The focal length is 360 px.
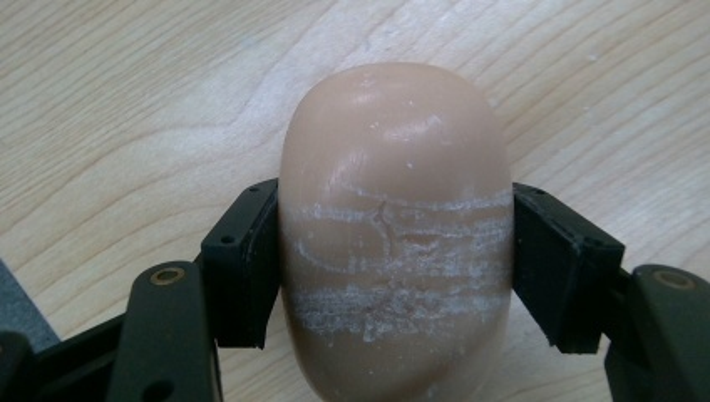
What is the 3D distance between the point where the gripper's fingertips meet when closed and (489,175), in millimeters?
44

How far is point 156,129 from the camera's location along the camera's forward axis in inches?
4.40

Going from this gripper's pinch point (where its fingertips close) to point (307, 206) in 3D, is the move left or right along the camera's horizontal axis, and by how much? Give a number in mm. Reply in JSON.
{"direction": "left", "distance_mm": 19}

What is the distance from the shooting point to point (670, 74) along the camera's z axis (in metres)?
0.102

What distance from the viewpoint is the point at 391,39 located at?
105mm

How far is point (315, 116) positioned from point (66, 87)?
9.2 cm

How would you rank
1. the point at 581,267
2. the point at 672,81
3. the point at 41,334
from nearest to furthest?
1. the point at 581,267
2. the point at 672,81
3. the point at 41,334

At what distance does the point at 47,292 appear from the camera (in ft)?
0.403

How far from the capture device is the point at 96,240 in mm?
119

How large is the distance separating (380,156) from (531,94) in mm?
64

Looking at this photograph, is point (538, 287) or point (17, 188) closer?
point (538, 287)

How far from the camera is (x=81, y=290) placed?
0.401 feet

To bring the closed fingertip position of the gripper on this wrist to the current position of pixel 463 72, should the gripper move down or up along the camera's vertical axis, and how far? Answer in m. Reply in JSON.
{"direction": "up", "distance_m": 0.039}

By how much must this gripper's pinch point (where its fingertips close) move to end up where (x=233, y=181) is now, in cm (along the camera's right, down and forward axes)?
(-4.8, -0.8, 0.1)

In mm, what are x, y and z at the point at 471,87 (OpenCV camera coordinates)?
(24, -24, 77)

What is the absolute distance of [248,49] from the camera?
10.7 centimetres

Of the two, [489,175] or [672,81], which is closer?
[489,175]

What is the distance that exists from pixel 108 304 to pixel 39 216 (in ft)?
0.118

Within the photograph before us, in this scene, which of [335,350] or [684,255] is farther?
[684,255]

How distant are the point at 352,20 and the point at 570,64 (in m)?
0.064

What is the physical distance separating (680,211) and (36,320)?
212 mm

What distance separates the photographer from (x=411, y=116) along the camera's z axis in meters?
0.068

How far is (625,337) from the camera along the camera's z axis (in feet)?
0.202

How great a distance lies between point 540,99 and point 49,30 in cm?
14.8

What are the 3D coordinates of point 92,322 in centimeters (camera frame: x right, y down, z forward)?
(-9.0, 4.2, 12.4)

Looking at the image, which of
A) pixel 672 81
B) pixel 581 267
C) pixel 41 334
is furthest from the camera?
pixel 41 334

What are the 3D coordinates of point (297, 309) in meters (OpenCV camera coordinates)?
(-0.012, 0.023, 0.076)
